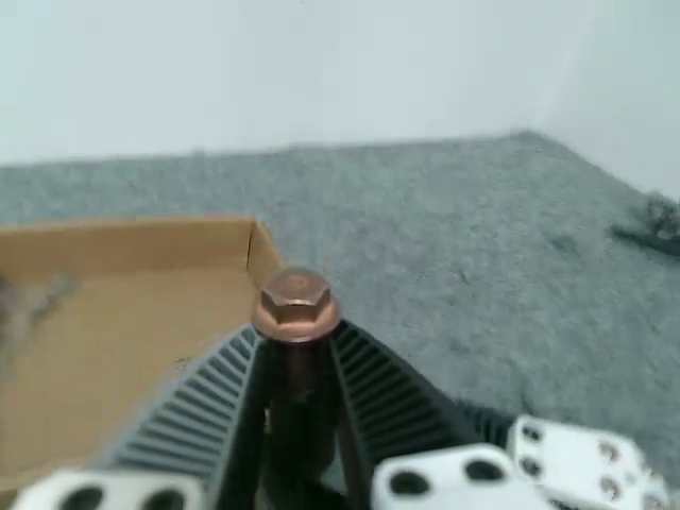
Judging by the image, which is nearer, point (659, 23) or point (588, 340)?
point (588, 340)

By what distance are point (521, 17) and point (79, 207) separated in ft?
1.17

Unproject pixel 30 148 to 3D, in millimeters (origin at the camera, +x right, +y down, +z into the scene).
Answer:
(-186, -68, 289)

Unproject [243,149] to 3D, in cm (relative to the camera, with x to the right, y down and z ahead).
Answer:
(-7.0, -8.2, 35.0)

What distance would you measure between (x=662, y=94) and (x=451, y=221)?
0.772 feet

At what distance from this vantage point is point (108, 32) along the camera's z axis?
10.60 inches

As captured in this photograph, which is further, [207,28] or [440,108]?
[440,108]

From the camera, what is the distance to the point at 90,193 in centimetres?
27.9

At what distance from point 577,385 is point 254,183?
0.718ft

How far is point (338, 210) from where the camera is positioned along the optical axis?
1.001ft

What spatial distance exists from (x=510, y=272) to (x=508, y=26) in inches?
8.85

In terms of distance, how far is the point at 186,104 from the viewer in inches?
12.34

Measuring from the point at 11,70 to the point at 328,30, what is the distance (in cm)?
19.0

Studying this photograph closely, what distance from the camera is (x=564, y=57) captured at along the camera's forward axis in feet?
1.45

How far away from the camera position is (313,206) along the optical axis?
30.4 cm

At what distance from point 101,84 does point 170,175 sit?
6.4 cm

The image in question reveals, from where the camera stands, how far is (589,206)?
36.1 cm

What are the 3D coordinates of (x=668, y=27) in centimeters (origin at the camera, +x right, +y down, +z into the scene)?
(26.1, -18.6, 37.7)

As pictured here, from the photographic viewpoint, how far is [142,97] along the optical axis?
0.981 feet

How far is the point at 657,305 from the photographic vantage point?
28.4cm
